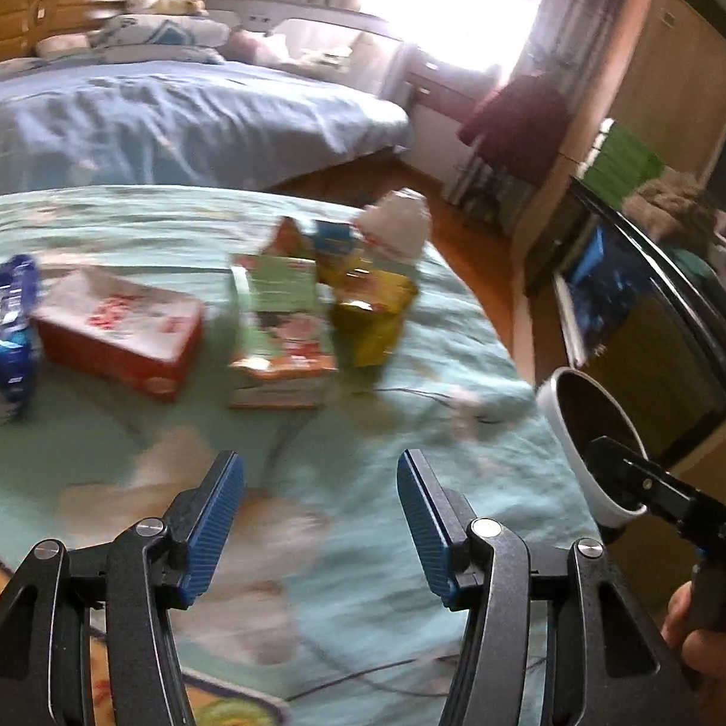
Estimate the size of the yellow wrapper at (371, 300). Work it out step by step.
Actual size ≈ 5.2 cm
Opposite edges: (351, 350), (384, 271)
Size in pixels = sqrt((384 - 351)^2 + (350 - 271)^2) = 86 px
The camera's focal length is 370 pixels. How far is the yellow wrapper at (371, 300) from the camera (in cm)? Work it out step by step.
Distance = focal length * actual size / size in pixels = 370 * 5.2 / 86 = 22.4 cm
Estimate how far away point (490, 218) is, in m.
2.138
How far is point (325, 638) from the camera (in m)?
0.116
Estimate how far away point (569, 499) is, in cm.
19.5
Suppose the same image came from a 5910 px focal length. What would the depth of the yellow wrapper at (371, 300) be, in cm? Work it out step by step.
Distance = focal length * actual size / size in pixels = 5910 * 5.2 / 86 = 357.3 cm
